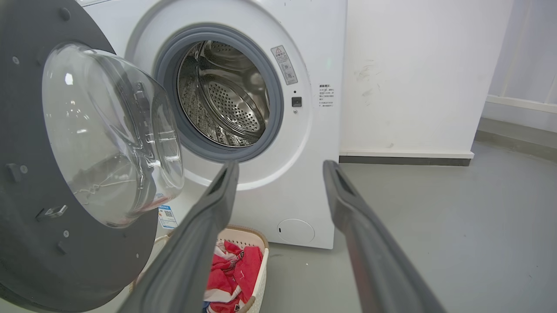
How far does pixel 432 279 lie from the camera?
0.567 metres

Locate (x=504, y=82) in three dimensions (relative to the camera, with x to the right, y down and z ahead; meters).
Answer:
(1.251, -0.388, 1.117)

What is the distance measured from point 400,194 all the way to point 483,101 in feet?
1.774

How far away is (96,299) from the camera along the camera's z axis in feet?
0.802

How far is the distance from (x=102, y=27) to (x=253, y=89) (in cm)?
50.6

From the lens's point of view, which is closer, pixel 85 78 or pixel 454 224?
pixel 85 78

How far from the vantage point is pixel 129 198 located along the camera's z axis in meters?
0.302

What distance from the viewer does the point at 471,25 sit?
0.790 meters

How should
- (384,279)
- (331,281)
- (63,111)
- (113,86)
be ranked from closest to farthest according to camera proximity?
(384,279) → (63,111) → (113,86) → (331,281)

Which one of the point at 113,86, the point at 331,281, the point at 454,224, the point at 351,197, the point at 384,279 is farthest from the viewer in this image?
the point at 454,224

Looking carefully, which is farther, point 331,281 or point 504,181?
point 504,181

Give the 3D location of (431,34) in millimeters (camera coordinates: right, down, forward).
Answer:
(617, -474, 835)

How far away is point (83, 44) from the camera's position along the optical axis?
0.300 meters

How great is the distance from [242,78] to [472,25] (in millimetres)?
918

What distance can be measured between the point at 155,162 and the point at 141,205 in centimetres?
7.1

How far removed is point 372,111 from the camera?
1.018 metres

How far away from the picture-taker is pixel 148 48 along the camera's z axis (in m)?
0.507

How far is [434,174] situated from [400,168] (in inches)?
5.90

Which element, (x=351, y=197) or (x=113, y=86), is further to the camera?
(x=113, y=86)

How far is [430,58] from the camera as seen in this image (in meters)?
0.872

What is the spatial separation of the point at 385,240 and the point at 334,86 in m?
0.414

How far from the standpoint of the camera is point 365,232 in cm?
7.0

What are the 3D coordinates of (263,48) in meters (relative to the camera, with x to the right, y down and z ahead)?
(-0.027, -0.223, 0.453)
